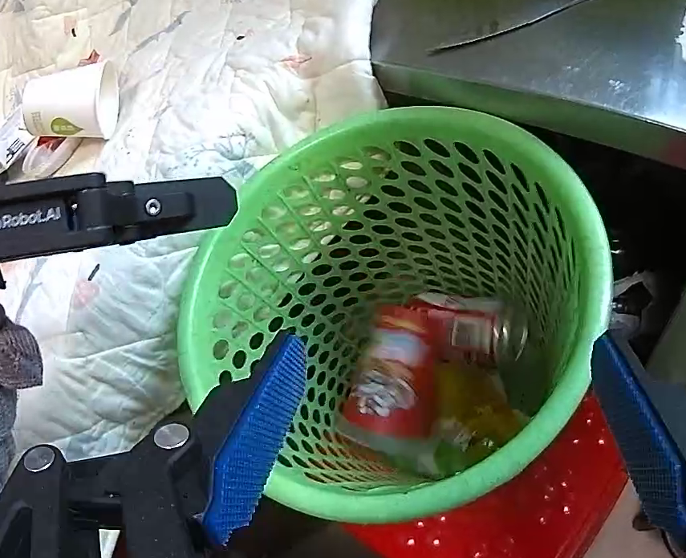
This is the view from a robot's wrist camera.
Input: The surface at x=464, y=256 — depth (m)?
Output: Approx. 0.436 m.
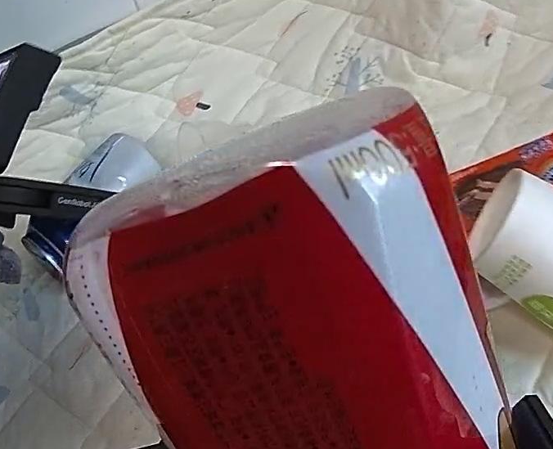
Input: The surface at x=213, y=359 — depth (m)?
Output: Approx. 0.069 m.
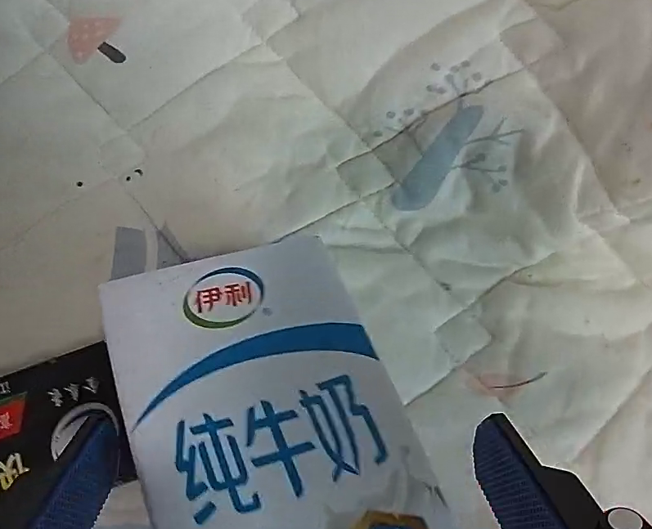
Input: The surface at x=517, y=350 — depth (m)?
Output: Approx. 0.174 m.
